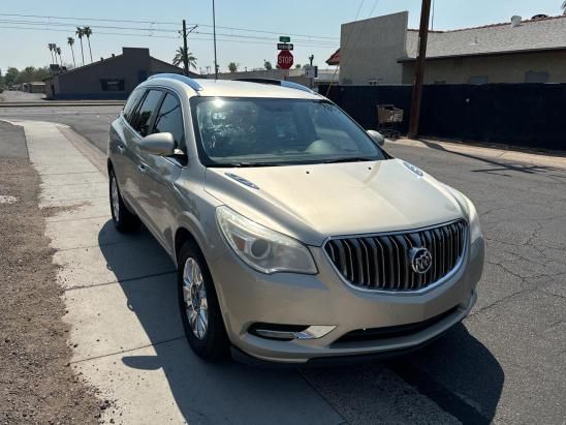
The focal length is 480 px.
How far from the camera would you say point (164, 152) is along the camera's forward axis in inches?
135

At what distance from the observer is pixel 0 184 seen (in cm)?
829

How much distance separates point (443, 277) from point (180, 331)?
6.34 feet

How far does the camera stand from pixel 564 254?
5.19 meters

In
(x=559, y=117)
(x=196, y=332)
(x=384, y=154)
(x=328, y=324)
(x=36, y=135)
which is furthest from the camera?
(x=36, y=135)

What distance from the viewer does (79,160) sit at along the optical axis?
447 inches

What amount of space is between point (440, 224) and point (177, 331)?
2034mm

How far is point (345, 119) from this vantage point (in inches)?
175

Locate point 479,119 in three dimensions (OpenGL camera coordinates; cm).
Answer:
(670, 317, -1615)

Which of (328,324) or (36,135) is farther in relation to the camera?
(36,135)

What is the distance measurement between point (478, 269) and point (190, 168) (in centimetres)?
206

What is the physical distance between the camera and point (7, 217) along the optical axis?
20.7 feet

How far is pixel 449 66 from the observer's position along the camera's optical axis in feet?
73.7

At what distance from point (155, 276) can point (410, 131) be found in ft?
50.5

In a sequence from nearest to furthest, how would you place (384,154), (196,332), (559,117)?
1. (196,332)
2. (384,154)
3. (559,117)

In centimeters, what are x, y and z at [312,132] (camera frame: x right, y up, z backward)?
(25, 68, -405)

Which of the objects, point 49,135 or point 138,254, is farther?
point 49,135

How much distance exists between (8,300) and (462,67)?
22.0 meters

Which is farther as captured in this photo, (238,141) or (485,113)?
(485,113)

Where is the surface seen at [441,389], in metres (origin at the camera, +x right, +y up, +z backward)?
(0.97, -1.08, -2.89)

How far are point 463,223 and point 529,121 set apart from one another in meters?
13.5

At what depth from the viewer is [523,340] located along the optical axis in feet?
11.2

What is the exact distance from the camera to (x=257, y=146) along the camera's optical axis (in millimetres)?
3651
